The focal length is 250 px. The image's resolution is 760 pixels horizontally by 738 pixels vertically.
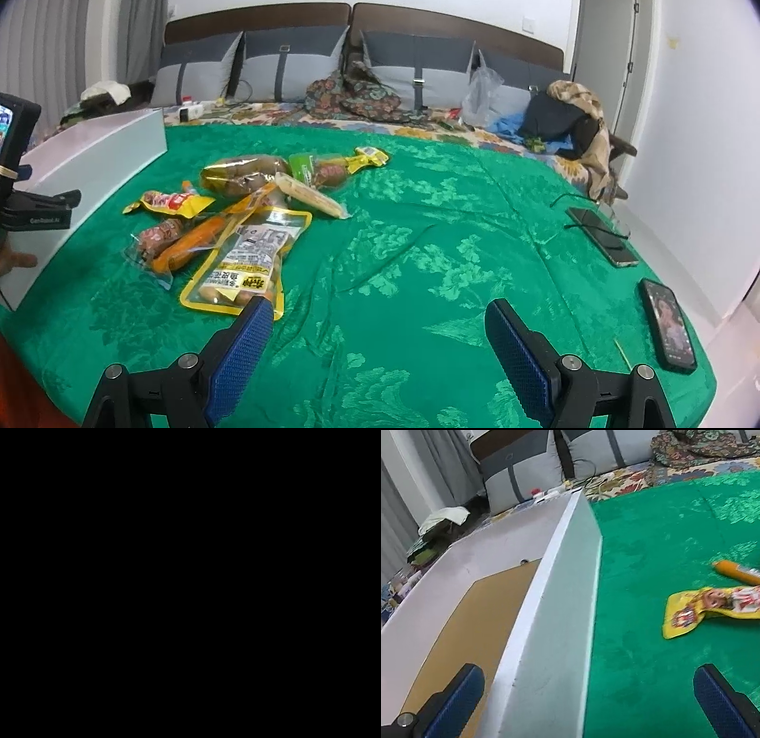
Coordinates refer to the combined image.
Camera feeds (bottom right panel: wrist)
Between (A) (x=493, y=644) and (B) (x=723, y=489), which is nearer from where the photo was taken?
(A) (x=493, y=644)

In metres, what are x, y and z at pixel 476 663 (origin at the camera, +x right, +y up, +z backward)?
(-0.126, -0.103, -0.300)

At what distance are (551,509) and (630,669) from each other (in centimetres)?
28.6

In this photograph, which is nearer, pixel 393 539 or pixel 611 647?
pixel 611 647

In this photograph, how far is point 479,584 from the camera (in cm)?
49.7

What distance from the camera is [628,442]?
1.089m

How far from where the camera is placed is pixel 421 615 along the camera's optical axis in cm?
37.0

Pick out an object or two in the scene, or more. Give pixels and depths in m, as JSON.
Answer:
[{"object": "yellow packet", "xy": [740, 605], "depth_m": 0.179}, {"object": "white box", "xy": [544, 640], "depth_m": 0.164}]

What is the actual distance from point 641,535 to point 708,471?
60.7cm

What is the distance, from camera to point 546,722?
0.139 m

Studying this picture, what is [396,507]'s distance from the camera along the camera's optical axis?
8.125 ft

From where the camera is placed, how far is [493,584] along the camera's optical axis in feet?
1.543

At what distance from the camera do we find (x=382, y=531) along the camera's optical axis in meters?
2.304

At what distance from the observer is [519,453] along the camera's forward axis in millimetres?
1352

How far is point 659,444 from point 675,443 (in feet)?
0.312

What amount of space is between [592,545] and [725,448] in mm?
903

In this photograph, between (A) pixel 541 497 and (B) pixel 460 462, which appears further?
(B) pixel 460 462

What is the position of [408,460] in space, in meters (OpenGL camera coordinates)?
(-1.192, 0.908, -1.361)
